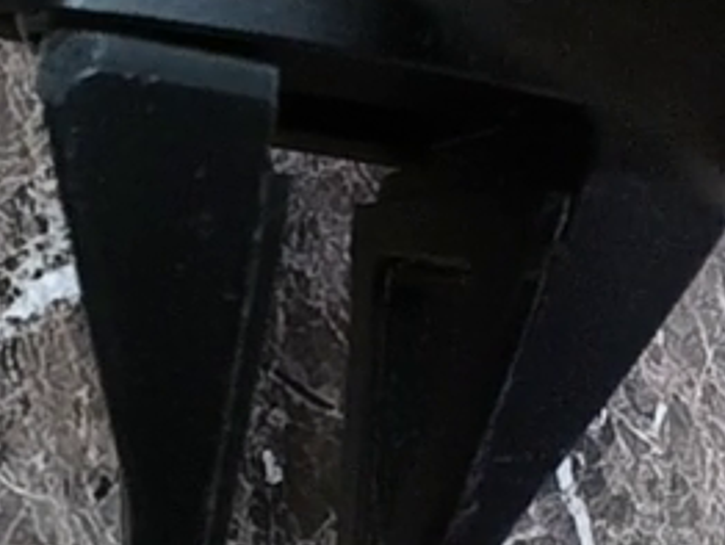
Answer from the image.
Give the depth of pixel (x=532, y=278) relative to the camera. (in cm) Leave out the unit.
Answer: 8.9
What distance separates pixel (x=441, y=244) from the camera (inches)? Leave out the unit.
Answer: 4.4
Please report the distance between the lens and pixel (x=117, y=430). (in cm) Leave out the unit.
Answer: 8.6
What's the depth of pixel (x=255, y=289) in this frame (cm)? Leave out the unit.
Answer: 8.3
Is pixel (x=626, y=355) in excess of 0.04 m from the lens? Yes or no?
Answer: Yes.
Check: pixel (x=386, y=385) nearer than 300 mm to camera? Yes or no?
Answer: Yes.
